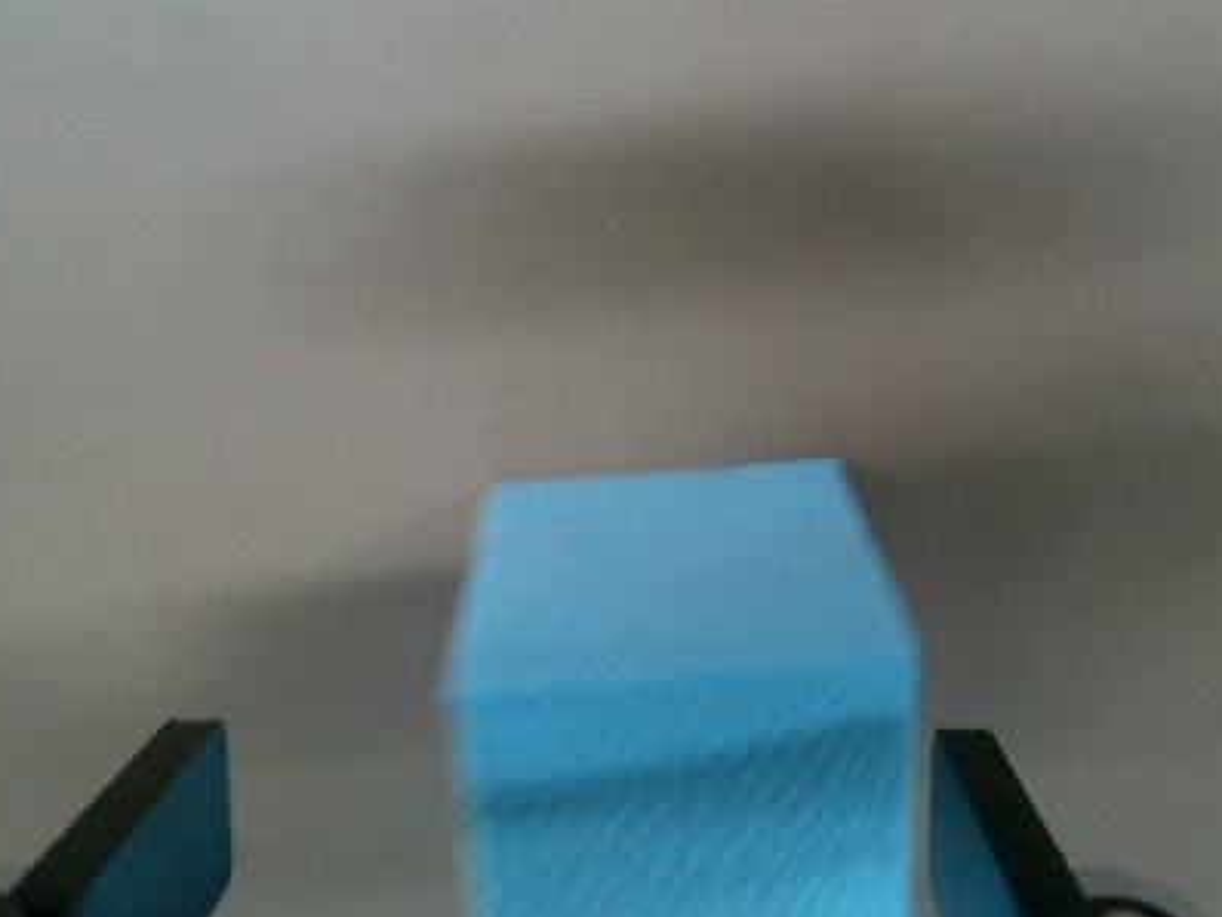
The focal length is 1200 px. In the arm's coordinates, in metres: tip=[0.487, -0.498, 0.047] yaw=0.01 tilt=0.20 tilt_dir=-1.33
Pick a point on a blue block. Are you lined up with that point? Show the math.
Blue block: pixel (681, 752)
Where the gripper would land: (584, 750)
Gap right in the image ~ 0.012 m
Gap up in the image ~ 0.016 m
Image right, in the arm's axes = (cos(yaw), sin(yaw)) = (cos(0.01), sin(0.01)) = (1.000, 0.010)
Image up, in the arm's axes = (-sin(yaw), cos(yaw)) = (-0.010, 1.000)
Move = gap right * image right + gap up * image up = 0.012 * (1.000, 0.010) + 0.016 * (-0.010, 1.000) = (0.012, 0.016) m
Target = tip + move = (0.487, -0.498) + (0.012, 0.016) = (0.499, -0.482) m
Length of the move = sqrt(0.012**2 + 0.016**2) = 0.02000 m
Lined up (within 0.02 m)? 0.02000 >= 0.02, so no
